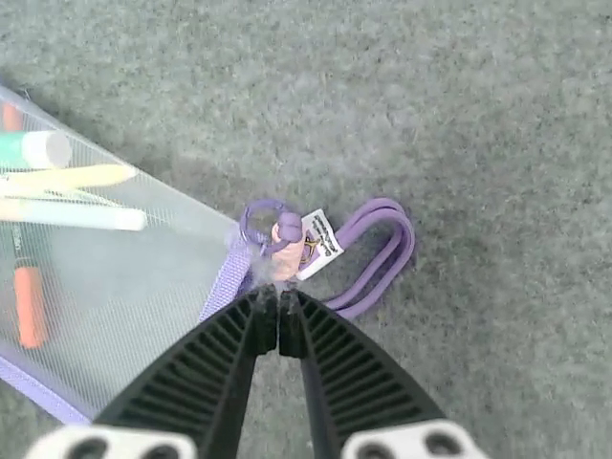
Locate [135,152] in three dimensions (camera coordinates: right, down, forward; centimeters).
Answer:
(-10.4, -4.5, 25.1)

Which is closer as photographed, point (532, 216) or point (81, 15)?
point (532, 216)

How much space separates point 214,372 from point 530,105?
0.239 metres

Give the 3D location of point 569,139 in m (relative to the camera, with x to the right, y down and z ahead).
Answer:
(0.144, -0.052, 0.245)

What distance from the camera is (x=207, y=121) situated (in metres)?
0.255

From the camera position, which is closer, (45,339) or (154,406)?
(154,406)

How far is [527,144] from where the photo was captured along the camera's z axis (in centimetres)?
24.5

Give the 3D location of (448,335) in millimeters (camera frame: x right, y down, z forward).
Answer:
(68, 53, 221)

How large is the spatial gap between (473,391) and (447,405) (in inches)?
0.59

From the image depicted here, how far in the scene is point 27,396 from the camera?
0.218 meters

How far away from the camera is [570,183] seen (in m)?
0.239

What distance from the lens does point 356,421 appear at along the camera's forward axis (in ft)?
0.265

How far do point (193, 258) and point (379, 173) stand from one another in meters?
0.113

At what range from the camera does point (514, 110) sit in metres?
0.251

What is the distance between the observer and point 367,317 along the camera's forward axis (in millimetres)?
224

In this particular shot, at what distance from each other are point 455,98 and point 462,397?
165mm

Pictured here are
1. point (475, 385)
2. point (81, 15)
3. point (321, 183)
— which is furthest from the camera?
point (81, 15)

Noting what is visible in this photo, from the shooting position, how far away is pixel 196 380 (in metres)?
0.090

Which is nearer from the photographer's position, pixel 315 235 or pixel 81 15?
pixel 315 235

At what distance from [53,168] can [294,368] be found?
0.160m

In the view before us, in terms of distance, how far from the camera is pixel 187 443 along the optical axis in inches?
2.82

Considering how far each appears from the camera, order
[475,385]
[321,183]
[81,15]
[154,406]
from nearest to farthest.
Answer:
[154,406]
[475,385]
[321,183]
[81,15]

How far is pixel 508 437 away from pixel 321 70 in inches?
8.73
